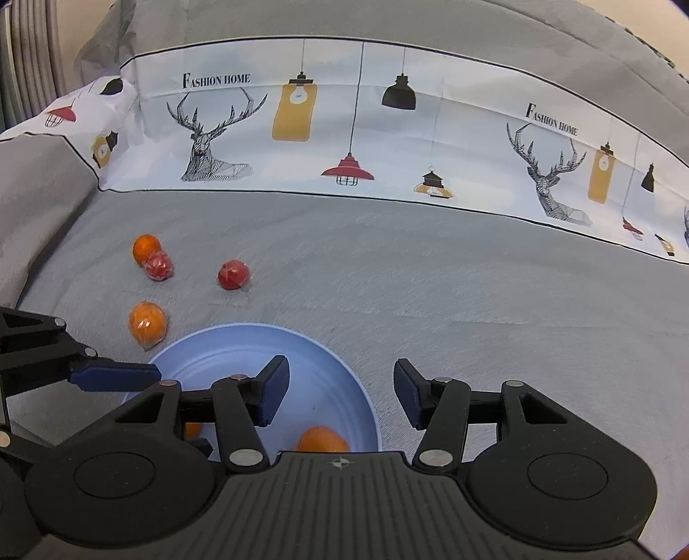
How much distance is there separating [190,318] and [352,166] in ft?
1.133

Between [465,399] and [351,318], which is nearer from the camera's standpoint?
[465,399]

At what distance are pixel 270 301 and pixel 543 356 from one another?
0.291 metres

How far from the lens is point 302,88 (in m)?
0.464

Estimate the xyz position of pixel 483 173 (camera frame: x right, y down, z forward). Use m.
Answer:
(0.250, -0.206, 0.506)

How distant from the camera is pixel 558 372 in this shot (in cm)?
27.4

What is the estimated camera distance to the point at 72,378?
114mm

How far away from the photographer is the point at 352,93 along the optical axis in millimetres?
459

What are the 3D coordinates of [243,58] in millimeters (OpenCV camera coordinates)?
(-169, -399, 433)

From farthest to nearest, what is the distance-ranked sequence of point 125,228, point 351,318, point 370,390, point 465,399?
point 125,228 > point 351,318 > point 370,390 > point 465,399

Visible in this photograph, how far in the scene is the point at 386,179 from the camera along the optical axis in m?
0.487

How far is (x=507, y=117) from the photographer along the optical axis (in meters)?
0.460

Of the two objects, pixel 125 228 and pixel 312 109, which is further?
pixel 312 109

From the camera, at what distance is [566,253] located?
40.7cm

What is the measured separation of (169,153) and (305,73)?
282 mm

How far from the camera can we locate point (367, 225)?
407 mm

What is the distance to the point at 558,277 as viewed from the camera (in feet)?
1.218

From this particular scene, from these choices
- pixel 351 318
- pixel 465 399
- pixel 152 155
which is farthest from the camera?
pixel 152 155

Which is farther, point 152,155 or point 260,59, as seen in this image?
point 152,155

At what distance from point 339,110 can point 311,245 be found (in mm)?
262

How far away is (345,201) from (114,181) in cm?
41.9

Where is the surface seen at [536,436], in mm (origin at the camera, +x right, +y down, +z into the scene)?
(44, 33, 58)

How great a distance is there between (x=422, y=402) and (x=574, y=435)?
5.2 cm
